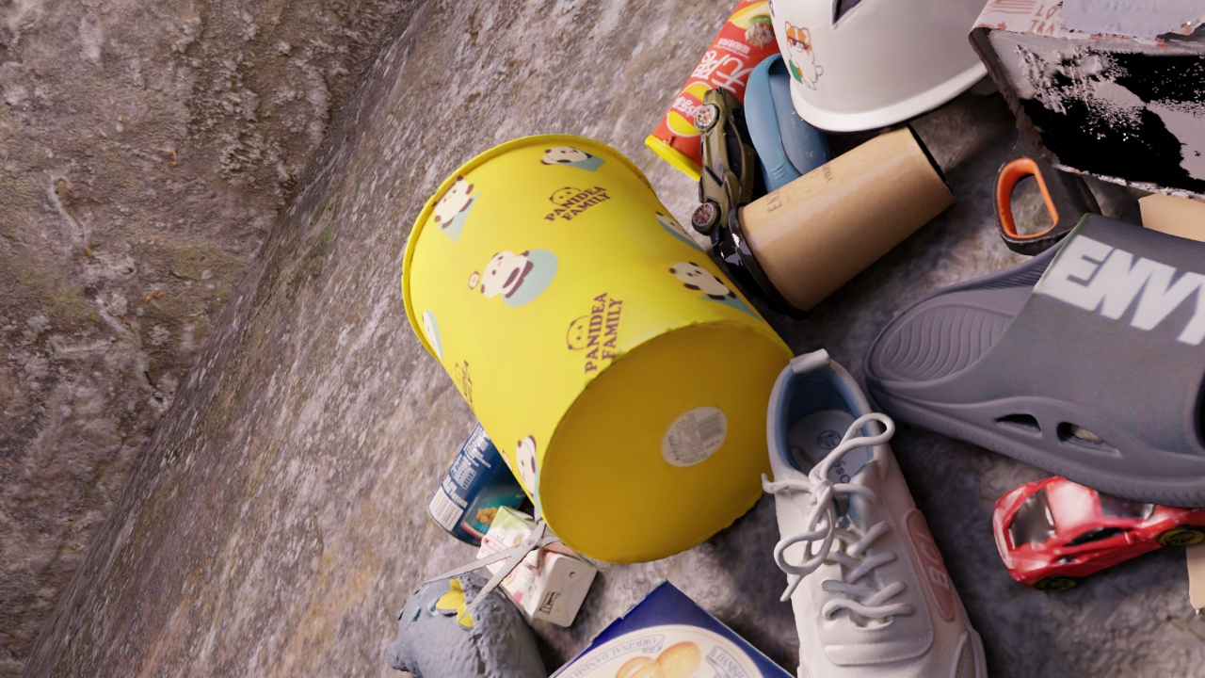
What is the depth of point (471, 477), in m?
0.758
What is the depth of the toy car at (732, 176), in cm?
67.5
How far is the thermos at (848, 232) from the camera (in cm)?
57.4
